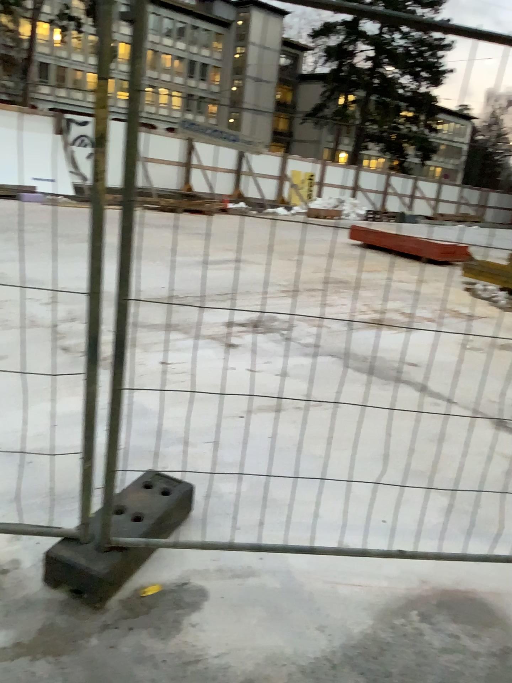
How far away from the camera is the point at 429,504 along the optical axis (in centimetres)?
267

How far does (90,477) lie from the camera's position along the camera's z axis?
217cm

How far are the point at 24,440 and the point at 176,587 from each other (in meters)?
1.24

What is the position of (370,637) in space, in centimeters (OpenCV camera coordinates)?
(40, 105, 196)

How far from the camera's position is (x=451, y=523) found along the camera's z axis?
2.59m

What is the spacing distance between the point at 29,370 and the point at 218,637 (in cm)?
233

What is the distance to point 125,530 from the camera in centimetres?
217

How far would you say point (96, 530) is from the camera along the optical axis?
2.05 meters

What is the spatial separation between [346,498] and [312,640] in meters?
0.81

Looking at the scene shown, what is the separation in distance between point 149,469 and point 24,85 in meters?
1.63

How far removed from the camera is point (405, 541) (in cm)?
249

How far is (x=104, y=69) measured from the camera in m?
1.58

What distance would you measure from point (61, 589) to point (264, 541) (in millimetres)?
844

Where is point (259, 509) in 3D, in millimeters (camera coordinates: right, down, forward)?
(17, 803, 2590)

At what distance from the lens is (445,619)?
209 centimetres

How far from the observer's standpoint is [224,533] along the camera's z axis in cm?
244

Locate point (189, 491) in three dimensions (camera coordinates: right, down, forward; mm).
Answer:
(-292, 698, 2518)
